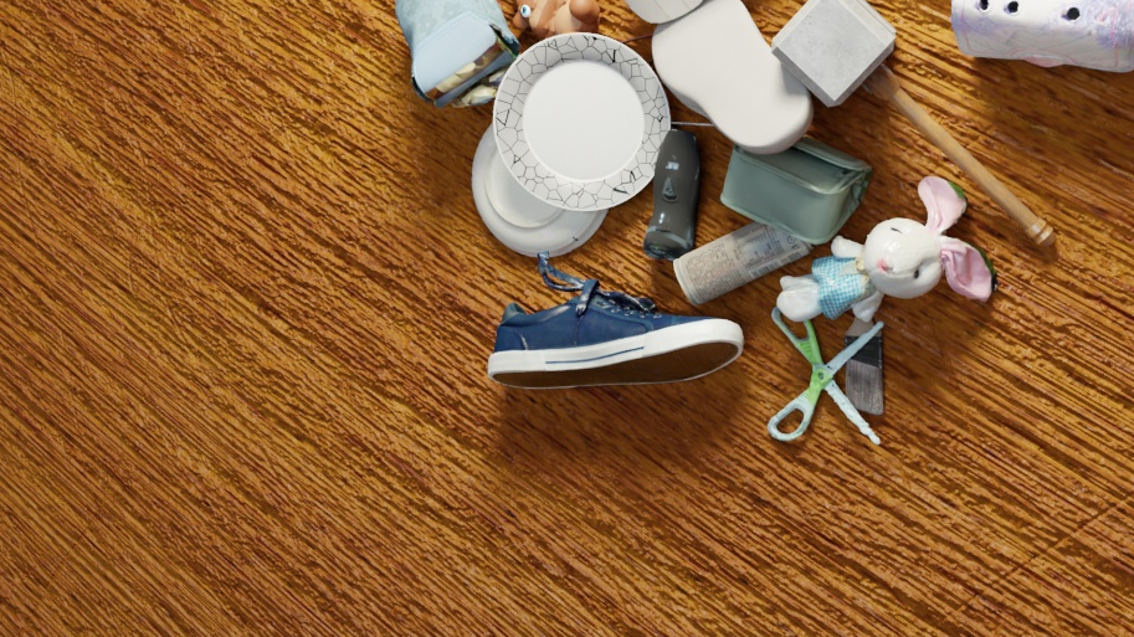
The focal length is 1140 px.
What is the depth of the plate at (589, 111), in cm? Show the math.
Edge pixels: (491, 124), (670, 123)
Real span parallel to the image plane ≈ 19.0 cm
Apparent span = √((670 − 491)² + (124 − 123)²) = 179 px
Distance = focal length × real span / apparent span = 1140 × 19.0 / 179 = 121.0 cm
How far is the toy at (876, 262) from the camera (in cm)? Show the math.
Edge pixels: (776, 308), (987, 260)
Real span parallel to the image plane ≈ 20.5 cm
Apparent span = √((987 − 776)² + (308 − 260)²) = 216 px
Distance = focal length × real span / apparent span = 1140 × 20.5 / 216 = 108.2 cm
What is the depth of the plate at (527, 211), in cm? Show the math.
Edge pixels: (475, 150), (594, 234)
Real span parallel to the image plane ≈ 16.2 cm
Apparent span = √((594 − 475)² + (234 − 150)²) = 146 px
Distance = focal length × real span / apparent span = 1140 × 16.2 / 146 = 126.5 cm
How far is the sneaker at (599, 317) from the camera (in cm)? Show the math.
Edge pixels: (507, 305), (705, 374)
Real span parallel to the image plane ≈ 22.2 cm
Apparent span = √((705 − 507)² + (374 − 305)²) = 210 px
Distance = focal length × real span / apparent span = 1140 × 22.2 / 210 = 120.5 cm
